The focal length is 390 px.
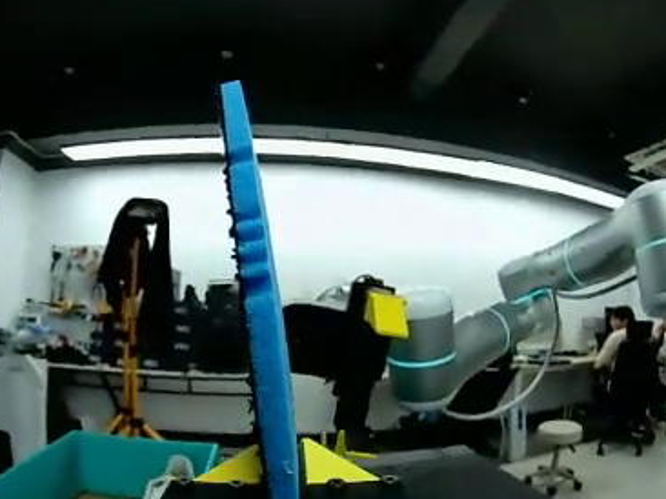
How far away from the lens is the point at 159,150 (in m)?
2.922

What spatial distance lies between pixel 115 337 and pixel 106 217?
1220 mm

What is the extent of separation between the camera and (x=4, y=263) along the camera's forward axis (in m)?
2.438

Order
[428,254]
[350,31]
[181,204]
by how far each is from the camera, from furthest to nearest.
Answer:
[428,254] → [181,204] → [350,31]

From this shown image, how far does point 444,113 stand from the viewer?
337.8 cm

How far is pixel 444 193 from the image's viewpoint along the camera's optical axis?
363.0 cm

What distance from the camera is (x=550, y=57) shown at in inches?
106.50

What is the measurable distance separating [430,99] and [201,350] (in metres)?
2.845

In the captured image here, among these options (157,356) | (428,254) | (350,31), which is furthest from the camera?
(428,254)

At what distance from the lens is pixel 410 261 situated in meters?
3.406

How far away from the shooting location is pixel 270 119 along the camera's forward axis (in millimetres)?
3107

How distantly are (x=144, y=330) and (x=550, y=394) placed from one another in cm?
376.7

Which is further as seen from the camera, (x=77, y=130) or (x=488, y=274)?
(x=488, y=274)

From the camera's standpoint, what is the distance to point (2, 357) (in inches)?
79.64

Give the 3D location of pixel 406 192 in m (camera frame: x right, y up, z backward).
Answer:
(0.694, 0.544, -3.556)

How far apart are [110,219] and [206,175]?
3.184 ft

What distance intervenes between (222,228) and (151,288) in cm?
106.3

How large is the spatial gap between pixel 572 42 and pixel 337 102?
85.91 inches

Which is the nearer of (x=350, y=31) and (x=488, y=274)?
(x=350, y=31)

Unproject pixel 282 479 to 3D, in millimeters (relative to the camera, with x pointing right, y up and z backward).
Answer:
(-9, -46, -67)

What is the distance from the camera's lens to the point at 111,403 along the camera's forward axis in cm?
259.6

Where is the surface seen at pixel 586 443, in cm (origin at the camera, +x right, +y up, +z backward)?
(232.2, -160.3, -254.7)

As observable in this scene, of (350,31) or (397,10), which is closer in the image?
(397,10)
